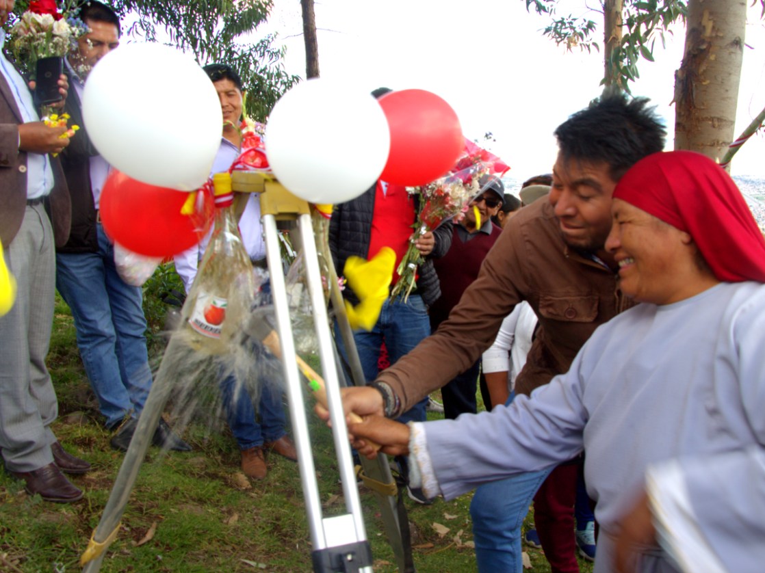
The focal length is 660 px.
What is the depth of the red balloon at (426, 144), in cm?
178.4
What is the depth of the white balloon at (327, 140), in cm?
147.1
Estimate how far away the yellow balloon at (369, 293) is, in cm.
215.0
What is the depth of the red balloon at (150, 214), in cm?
171.4
